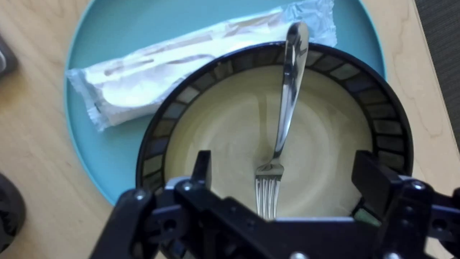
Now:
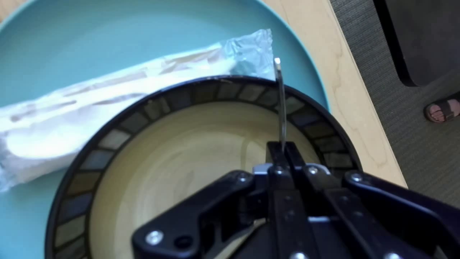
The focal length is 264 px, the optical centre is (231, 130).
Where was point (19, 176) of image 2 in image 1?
[111, 120]
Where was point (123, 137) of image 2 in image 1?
[194, 93]
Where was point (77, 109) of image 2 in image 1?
[154, 66]
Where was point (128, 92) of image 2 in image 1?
[195, 54]
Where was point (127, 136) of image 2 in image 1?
[197, 92]
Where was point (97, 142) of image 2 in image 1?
[175, 97]
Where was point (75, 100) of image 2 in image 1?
[153, 59]
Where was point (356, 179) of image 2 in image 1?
on the gripper
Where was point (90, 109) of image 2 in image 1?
[164, 67]
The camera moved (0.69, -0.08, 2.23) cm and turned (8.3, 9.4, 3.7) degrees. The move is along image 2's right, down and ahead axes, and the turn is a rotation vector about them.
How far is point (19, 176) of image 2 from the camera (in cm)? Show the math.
In image 1: (111, 120)
Lens distortion: small
Corrected for the turn = (111, 120) rotated by (-8.3, -9.4, -3.7) degrees = (54, 169)
Shift in x = 54 − 19 = 35 px
Pixels from centre = 54 − 231 = -177 px
Depth = (focal length × move right − pixels from centre × move ahead) ÷ shift = (264 × 0.69 − (-177) × 2.23) ÷ 35 = (182.16 − (-394.71)) ÷ 35 = 576.87 ÷ 35 = 16.5 cm
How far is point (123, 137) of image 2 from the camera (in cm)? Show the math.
In image 1: (194, 93)
Lens distortion: small
Corrected for the turn = (194, 93) rotated by (-8.3, -9.4, -3.7) degrees = (148, 135)
Shift in x = 148 − 123 = 25 px
Pixels from centre = 148 − 231 = -83 px
Depth = (focal length × move right − pixels from centre × move ahead) ÷ shift = (264 × 0.69 − (-83) × 2.23) ÷ 25 = (182.16 − (-185.09)) ÷ 25 = 367.25 ÷ 25 = 14.7 cm
